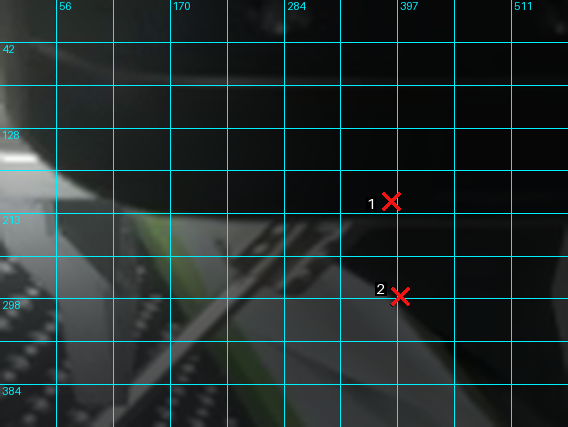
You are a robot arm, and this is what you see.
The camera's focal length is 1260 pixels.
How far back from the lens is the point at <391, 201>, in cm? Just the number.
9.4

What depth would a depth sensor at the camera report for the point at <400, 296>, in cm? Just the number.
106.1

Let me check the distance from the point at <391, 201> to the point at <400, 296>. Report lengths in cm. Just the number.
97.4

